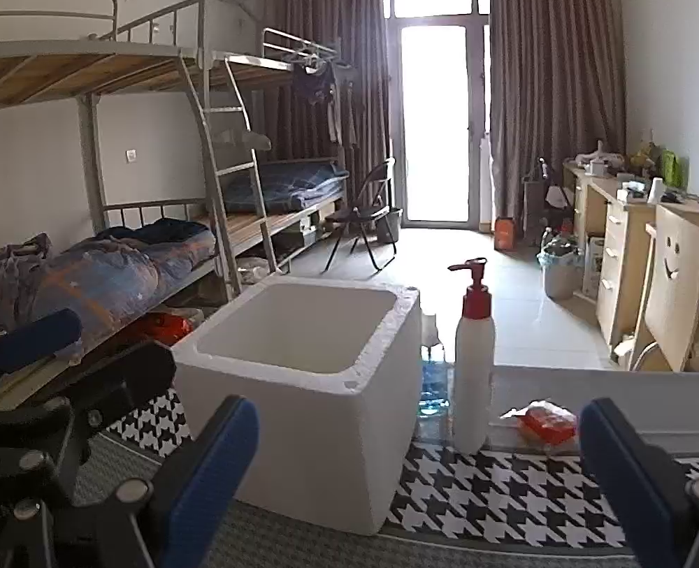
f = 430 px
Query: The surface at (449, 320) is how far from the camera? Roughly is fine.
Result: 2.2 m
Query: The surface at (143, 198) is how far from the camera? Roughly is fine.
Result: 2.7 m
Query: The surface at (195, 315) is how far from the camera? Roughly is fine.
Result: 2.2 m
Query: The surface at (639, 19) is how far from the camera? Roughly is fine.
Result: 2.1 m
Query: The surface at (356, 252) is how far from the camera? Roughly is fine.
Result: 3.4 m
Query: The surface at (658, 117) is how far from the camera? Roughly is fine.
Result: 2.1 m
Query: How far is it from the surface at (658, 117) over to the surface at (658, 388)? Roughly is fine.
Result: 2.6 m
